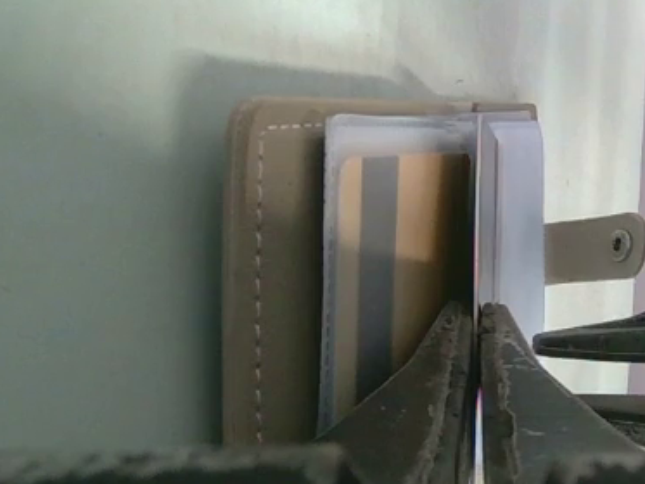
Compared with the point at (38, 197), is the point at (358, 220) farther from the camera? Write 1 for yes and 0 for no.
1
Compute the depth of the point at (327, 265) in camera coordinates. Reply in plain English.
Roughly 4.1 in.
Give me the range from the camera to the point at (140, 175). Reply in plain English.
Roughly 3.4 in from the viewpoint.
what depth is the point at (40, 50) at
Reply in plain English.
Looks like 3.0 in.
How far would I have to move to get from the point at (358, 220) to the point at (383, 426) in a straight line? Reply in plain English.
I get 1.3 in.
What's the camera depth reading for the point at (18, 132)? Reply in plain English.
About 2.9 in.
